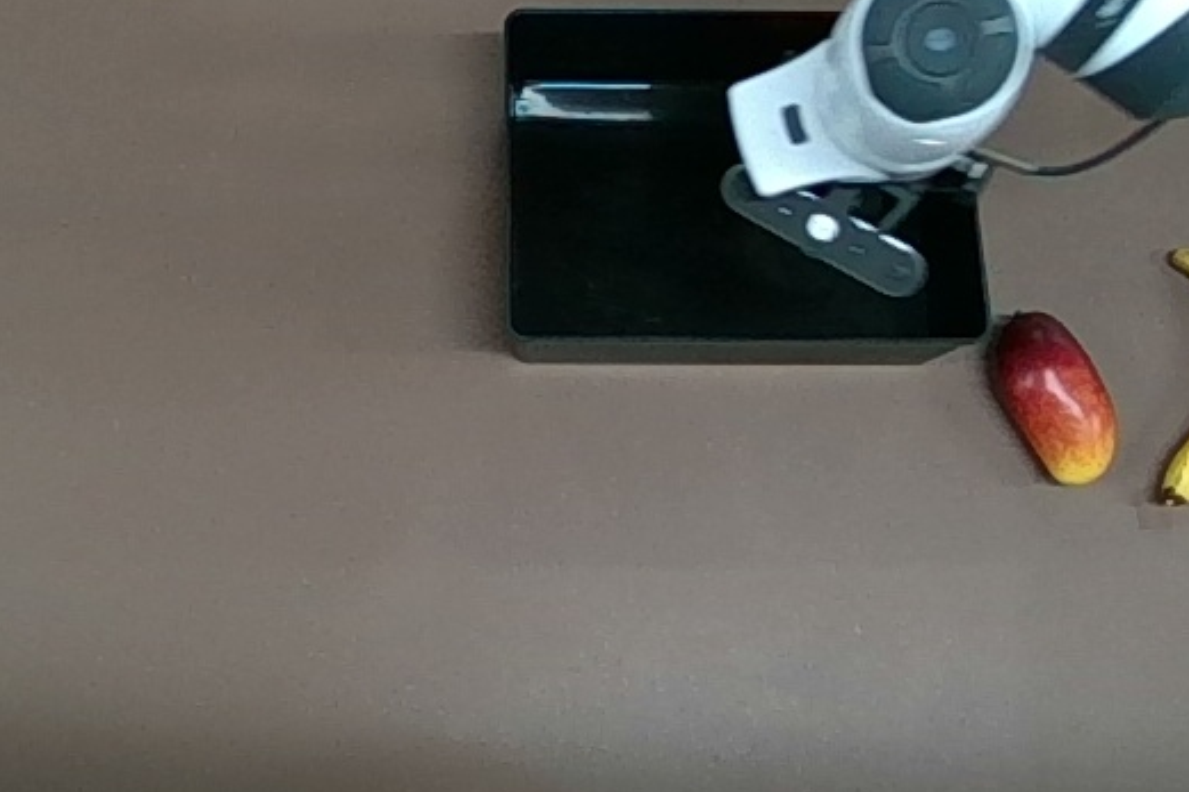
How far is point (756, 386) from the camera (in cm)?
107.0
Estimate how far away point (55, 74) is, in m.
1.15
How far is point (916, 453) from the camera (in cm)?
105.8
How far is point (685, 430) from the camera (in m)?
1.06
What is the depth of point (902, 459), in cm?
105.4
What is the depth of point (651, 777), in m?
0.99
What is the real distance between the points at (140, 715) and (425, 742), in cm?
19.2
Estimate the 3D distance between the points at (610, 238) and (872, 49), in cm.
47.0
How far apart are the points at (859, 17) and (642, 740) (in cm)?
55.6
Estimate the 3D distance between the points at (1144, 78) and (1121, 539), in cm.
49.1
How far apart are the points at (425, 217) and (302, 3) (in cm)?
20.4
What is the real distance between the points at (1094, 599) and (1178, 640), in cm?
6.1
